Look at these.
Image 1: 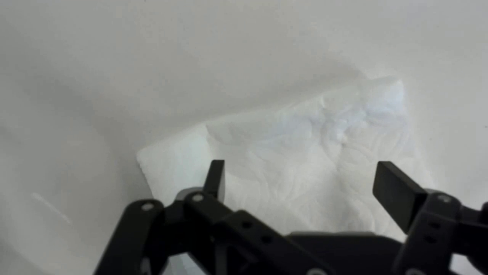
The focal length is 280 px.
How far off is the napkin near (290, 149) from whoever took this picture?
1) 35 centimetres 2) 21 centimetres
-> 2
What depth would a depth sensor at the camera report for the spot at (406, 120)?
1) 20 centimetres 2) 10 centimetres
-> 1
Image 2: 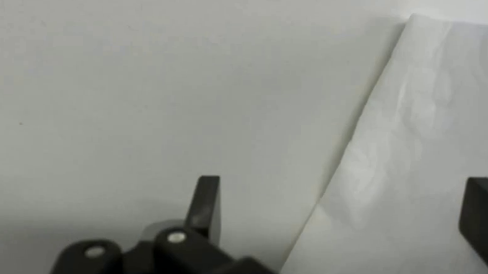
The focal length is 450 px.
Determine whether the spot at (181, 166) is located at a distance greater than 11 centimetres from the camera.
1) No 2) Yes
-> 2
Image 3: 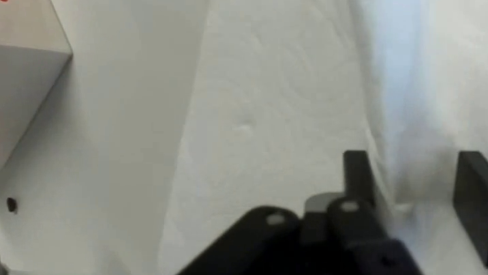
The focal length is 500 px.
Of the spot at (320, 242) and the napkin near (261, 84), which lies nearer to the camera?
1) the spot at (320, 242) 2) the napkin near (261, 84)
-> 1
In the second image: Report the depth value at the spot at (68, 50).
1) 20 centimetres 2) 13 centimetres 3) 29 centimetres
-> 1
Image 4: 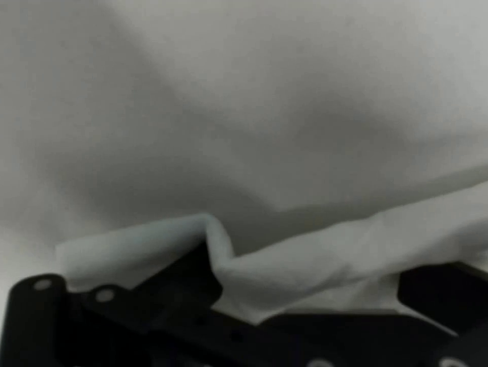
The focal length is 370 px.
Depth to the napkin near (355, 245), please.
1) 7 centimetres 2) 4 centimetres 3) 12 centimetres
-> 3
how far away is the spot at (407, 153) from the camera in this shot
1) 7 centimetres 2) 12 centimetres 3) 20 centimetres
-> 2
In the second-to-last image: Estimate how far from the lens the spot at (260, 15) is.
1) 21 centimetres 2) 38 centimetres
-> 1
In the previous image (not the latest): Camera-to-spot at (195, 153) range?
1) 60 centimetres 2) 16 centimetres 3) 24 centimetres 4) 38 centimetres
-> 3
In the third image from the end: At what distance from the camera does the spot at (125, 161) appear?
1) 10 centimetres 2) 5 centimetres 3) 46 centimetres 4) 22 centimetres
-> 4
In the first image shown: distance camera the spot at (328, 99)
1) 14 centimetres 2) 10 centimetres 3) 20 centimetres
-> 3
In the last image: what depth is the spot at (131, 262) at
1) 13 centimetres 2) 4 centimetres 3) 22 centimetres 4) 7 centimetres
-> 1
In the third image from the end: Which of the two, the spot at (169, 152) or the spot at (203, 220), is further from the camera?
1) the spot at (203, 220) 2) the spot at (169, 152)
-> 2
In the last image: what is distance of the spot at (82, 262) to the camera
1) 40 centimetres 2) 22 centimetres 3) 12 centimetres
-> 3
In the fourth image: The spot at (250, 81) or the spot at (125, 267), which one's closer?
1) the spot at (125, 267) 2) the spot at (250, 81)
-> 2
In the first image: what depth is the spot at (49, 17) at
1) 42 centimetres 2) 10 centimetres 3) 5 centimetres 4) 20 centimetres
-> 4
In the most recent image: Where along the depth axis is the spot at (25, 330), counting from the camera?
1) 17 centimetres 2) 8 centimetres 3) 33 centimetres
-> 2
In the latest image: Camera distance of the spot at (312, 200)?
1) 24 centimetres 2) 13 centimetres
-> 2
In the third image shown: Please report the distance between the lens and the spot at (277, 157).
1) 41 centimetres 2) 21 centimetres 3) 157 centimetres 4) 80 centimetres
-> 2
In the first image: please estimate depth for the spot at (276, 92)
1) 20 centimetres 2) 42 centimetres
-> 1
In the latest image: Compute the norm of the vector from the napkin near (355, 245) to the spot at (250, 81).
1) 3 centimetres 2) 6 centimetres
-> 2
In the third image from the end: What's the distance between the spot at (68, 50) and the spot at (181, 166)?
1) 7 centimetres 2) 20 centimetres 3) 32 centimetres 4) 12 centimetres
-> 1
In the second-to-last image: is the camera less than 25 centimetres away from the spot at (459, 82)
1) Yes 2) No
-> 1
